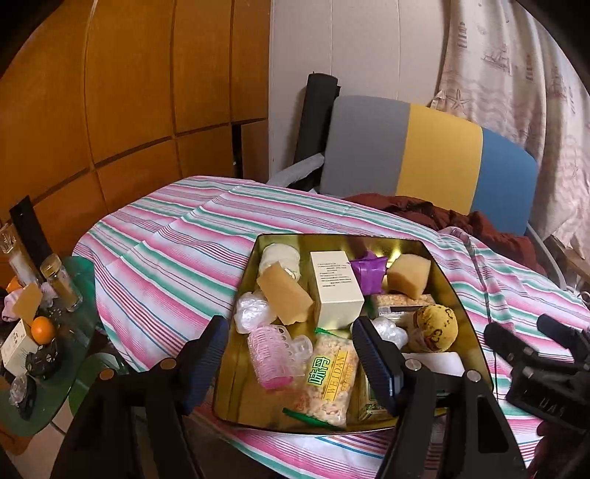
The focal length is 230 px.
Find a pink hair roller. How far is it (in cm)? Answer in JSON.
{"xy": [266, 356], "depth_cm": 20.1}
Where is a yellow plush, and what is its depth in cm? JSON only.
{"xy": [435, 328], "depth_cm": 19.0}
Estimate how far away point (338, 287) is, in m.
0.253
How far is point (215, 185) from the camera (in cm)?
66.7
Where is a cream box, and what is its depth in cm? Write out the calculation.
Position in the image: (336, 291)
Edges: (317, 291), (359, 287)
Span in pixels = √((359 - 317)² + (291 - 287)²) = 42 px
Physical span ≈ 4.9 cm
Distance = focal length × physical span / span in pixels = 230 × 4.9 / 42 = 26.8 cm
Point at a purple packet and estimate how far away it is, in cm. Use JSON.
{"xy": [367, 275], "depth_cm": 28.0}
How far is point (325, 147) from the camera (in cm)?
111.4
